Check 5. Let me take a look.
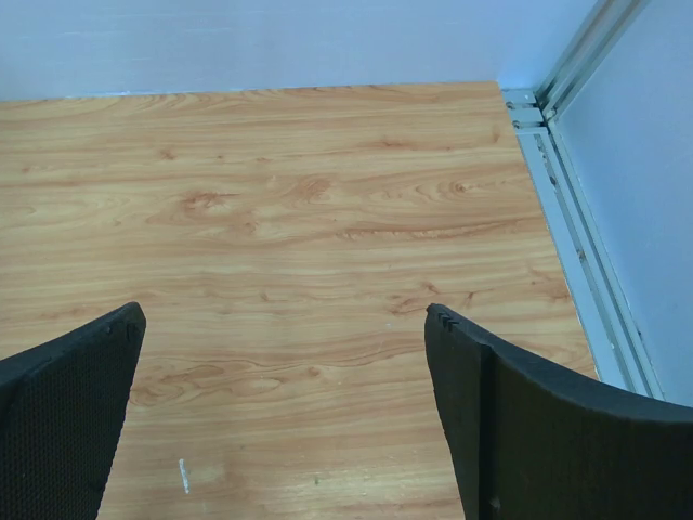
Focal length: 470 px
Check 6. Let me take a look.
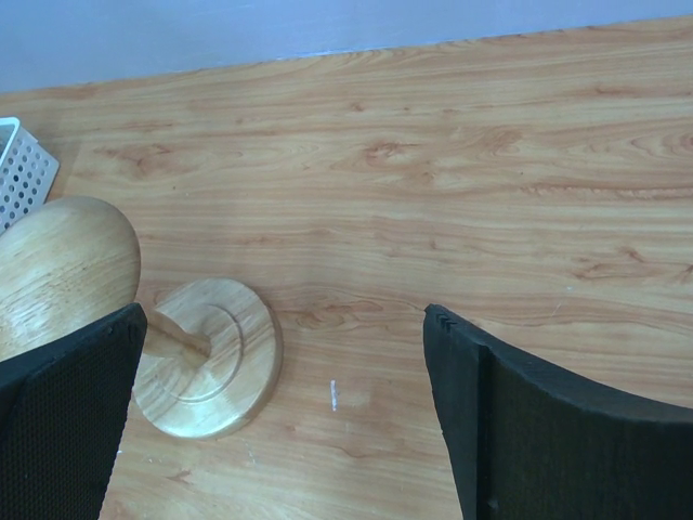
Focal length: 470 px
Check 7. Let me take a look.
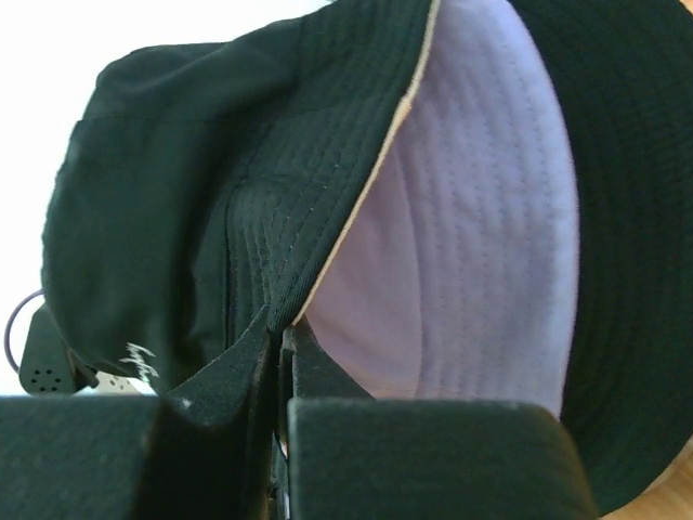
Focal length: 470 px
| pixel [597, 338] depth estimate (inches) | 6.9 |
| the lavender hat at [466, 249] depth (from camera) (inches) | 6.5 |
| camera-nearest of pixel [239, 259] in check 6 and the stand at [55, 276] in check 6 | stand at [55, 276] in check 6 |
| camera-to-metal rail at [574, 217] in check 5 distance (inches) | 21.5 |
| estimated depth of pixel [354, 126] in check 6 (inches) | 20.7 |
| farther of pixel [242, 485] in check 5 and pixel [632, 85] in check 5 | pixel [632, 85] in check 5 |
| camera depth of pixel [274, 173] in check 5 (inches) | 19.5 |
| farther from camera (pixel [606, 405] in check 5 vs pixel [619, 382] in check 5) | pixel [619, 382] in check 5 |
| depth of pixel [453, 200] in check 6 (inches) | 18.2 |
